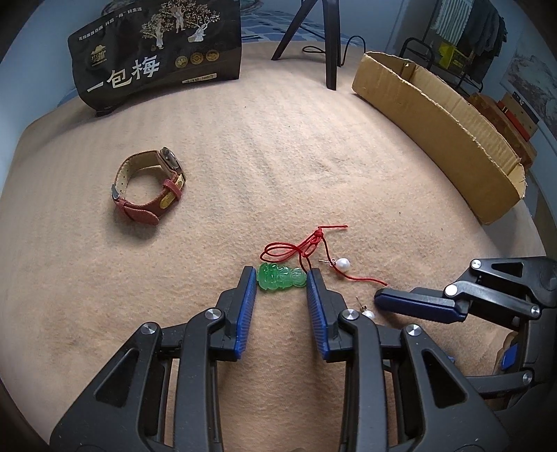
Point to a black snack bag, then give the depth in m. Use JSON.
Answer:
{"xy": [157, 56], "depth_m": 0.172}

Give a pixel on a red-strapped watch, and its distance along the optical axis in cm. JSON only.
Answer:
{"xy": [150, 188], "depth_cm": 14.4}

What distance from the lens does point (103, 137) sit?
6.76 inches

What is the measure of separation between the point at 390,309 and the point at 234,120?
0.204m

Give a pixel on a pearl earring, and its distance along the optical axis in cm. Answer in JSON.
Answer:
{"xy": [342, 263], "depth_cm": 12.5}

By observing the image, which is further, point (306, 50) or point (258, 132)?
point (306, 50)

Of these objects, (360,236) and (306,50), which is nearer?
(360,236)

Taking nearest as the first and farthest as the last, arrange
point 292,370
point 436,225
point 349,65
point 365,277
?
point 292,370 → point 365,277 → point 436,225 → point 349,65

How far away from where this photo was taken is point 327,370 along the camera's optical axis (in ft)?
0.319

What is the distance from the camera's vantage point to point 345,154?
0.181 m

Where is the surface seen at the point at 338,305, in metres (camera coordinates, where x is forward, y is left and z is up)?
(0.088, -0.027, -0.039)

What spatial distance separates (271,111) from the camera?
0.663 feet

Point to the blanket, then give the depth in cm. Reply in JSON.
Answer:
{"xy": [279, 146], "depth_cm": 17.6}

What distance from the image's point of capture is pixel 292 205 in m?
0.148

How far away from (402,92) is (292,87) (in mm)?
136

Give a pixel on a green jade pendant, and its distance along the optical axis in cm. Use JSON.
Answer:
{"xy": [281, 277], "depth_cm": 12.2}

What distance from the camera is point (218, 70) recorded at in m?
0.221

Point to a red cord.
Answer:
(306,245)

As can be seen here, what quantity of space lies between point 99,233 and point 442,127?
0.325 meters

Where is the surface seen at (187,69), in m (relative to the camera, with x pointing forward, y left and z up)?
(0.201, 0.114, 0.187)

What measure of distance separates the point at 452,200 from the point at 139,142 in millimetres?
325

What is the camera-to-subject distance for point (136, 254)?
0.119 meters

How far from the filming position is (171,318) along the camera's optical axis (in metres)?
0.104
